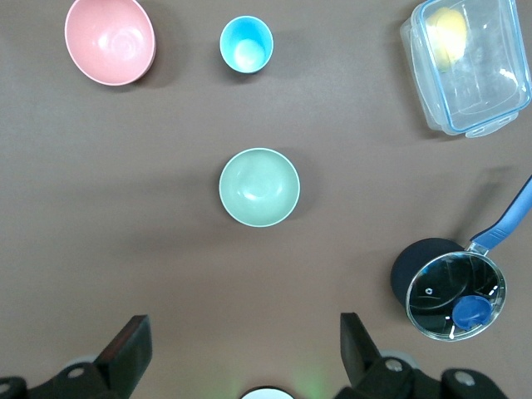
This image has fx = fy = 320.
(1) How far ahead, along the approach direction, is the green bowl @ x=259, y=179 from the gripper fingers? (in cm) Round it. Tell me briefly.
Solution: The green bowl is 42 centimeters ahead.
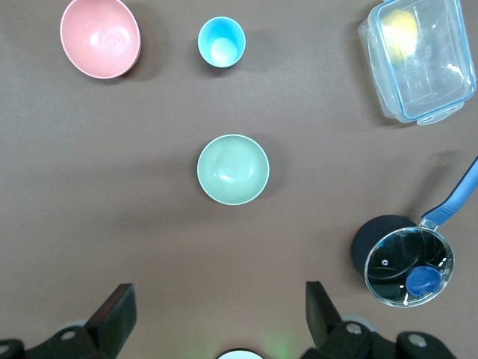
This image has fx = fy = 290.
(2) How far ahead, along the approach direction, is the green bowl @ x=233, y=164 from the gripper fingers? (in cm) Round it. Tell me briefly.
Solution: The green bowl is 42 centimeters ahead.
